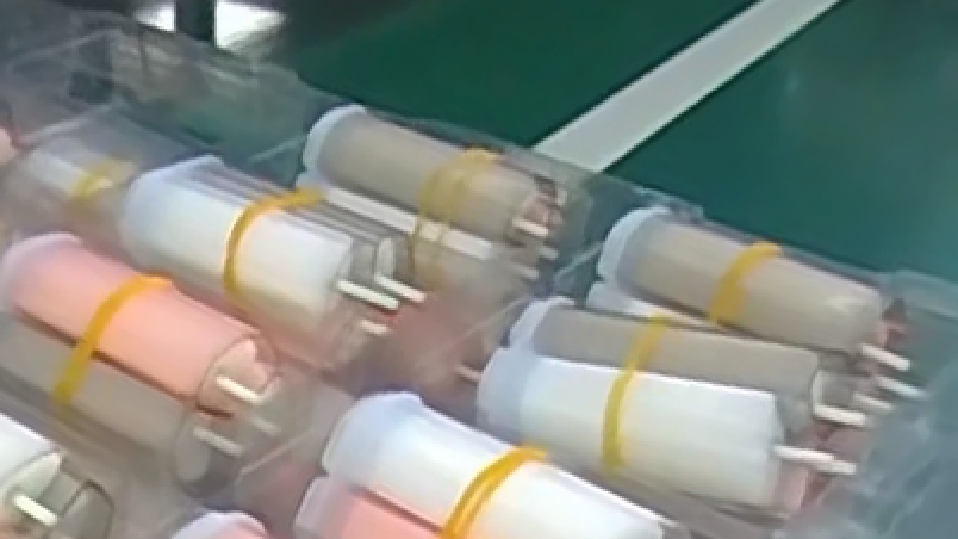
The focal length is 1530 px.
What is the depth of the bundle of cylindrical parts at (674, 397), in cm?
29.1
